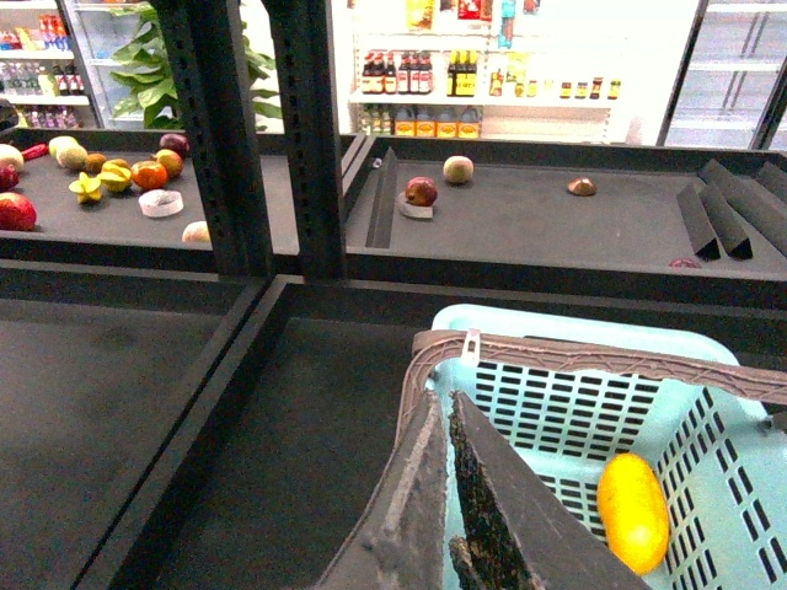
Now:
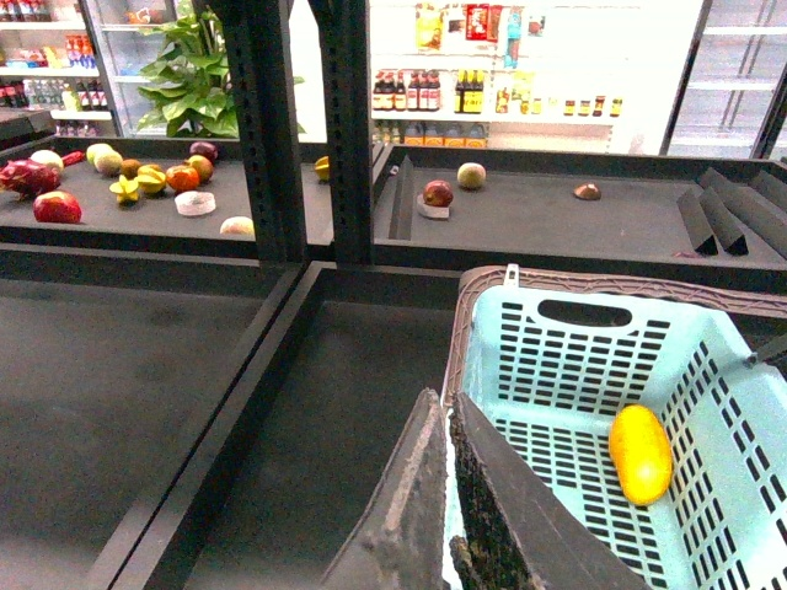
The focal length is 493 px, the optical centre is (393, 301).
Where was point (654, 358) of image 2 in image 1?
[650, 401]
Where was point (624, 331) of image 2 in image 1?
[615, 373]
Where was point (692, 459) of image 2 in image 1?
[693, 528]
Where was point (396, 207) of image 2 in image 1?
[376, 206]
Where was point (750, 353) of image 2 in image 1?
[765, 416]
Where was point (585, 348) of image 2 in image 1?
[572, 389]
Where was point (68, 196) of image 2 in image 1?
[21, 198]
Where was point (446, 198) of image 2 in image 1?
[430, 197]
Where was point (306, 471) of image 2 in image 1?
[255, 531]
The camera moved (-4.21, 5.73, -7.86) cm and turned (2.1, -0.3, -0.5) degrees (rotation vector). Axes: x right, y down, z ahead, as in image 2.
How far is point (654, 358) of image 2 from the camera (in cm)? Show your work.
Match in image 1: (650, 401)
Lens distortion: small
Corrected for the turn = (650, 401) rotated by (-2.1, 0.3, 0.5) degrees = (654, 423)
Parallax in y = 423 - 358 = 65 px
Pixels from centre = 423 - 301 = 122 px
Depth = (focal length × move down - pixels from centre × move ahead) / parallax = (493 × 5.73 - 122 × (-7.86)) / 65 = (2824.89 - (-958.92)) / 65 = 3783.81 / 65 = 58.2 cm
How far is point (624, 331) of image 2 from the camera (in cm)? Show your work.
Match in image 1: (615, 373)
Lens distortion: small
Corrected for the turn = (615, 373) rotated by (-2.1, 0.3, 0.5) degrees = (619, 394)
Parallax in y = 394 - 331 = 63 px
Pixels from centre = 394 - 301 = 93 px
Depth = (focal length × move down - pixels from centre × move ahead) / parallax = (493 × 5.73 - 93 × (-7.86)) / 63 = (2824.89 - (-730.98)) / 63 = 3555.87 / 63 = 56.4 cm
